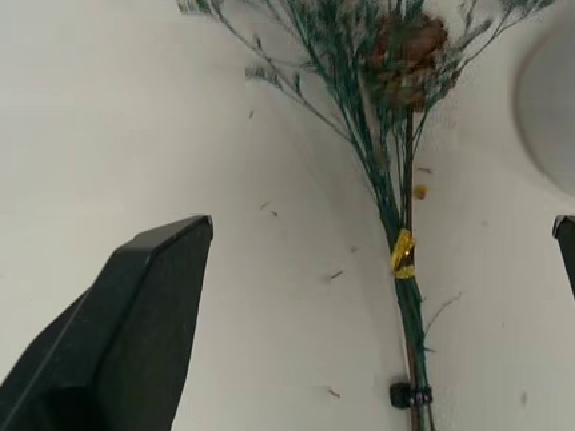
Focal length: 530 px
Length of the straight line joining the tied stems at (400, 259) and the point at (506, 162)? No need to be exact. Around 6 centimetres, point to point.
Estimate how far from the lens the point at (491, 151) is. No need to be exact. Close to 20 centimetres.
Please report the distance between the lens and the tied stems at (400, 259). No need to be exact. 19 centimetres from the camera.
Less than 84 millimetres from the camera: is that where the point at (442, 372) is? nope
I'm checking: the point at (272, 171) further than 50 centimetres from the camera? nope
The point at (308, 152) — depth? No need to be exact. Roughly 20 centimetres from the viewpoint.
